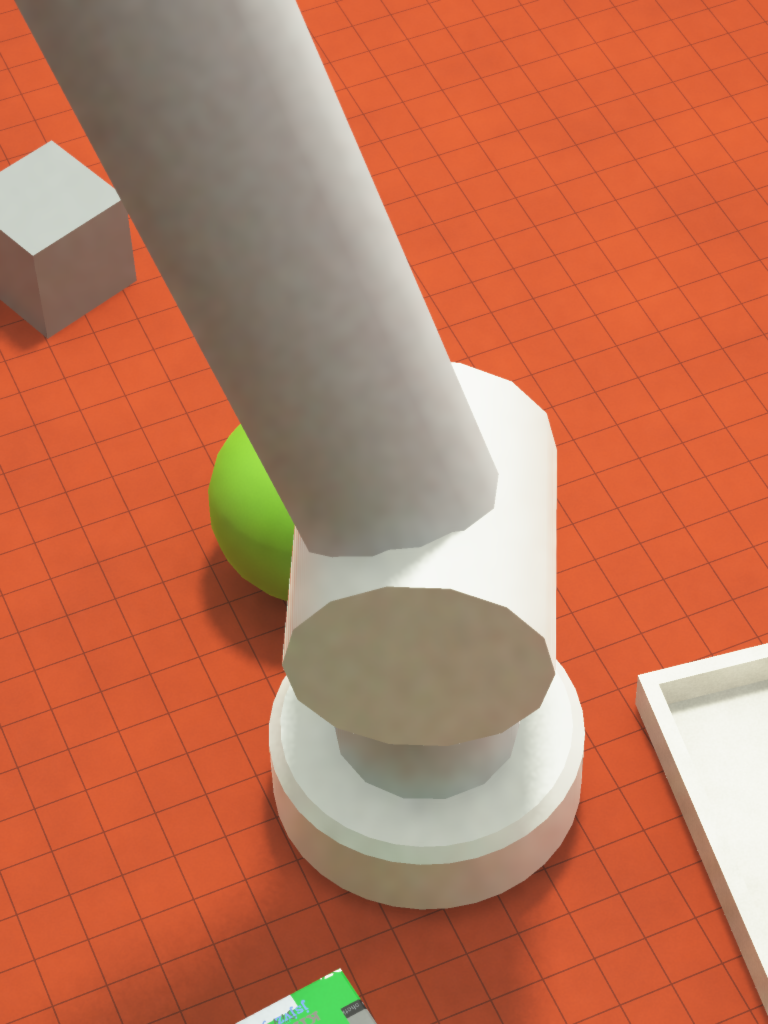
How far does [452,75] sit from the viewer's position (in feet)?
3.523

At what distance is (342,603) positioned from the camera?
704 millimetres

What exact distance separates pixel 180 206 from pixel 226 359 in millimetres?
58

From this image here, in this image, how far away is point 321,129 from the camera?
0.611 m

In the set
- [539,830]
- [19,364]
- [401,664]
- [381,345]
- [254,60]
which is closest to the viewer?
[254,60]

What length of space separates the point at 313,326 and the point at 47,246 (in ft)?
1.091

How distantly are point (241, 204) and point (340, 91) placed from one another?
1.554 feet

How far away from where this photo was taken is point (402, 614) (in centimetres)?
70.6

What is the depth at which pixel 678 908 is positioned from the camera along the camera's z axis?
814 millimetres

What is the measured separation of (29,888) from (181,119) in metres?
0.326

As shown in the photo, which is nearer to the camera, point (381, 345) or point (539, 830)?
point (381, 345)

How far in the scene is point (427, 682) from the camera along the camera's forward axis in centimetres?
73.1

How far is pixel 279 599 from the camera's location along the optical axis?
0.897 m

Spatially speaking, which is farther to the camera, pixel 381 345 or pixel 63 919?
pixel 63 919

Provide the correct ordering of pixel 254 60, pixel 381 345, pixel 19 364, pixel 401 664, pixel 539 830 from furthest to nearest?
pixel 19 364, pixel 539 830, pixel 401 664, pixel 381 345, pixel 254 60

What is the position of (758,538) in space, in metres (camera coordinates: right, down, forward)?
(0.135, 0.010, 0.910)

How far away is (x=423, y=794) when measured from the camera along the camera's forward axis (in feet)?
2.622

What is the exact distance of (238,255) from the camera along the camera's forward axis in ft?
2.030

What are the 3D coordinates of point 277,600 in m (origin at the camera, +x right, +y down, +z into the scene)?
(-0.038, 0.031, 0.897)

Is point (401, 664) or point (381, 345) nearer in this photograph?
point (381, 345)

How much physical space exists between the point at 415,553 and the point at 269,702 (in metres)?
0.180

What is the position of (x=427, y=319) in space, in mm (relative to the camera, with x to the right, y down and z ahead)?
(12, -51, 677)
